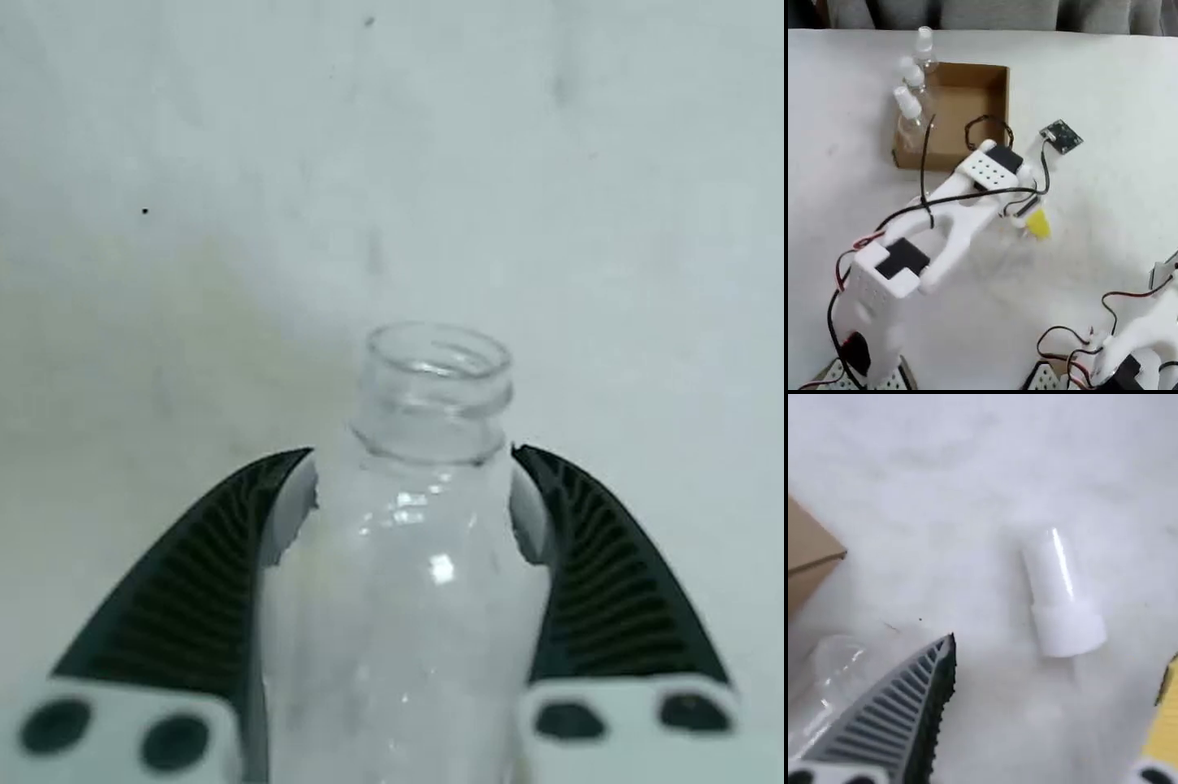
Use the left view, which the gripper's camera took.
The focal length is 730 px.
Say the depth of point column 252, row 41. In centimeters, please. 14.1cm
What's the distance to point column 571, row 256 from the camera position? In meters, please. 0.154m
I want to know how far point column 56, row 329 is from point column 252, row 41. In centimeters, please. 6.8cm
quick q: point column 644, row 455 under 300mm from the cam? yep
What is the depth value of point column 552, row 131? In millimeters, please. 148mm
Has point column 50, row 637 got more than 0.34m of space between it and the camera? nope
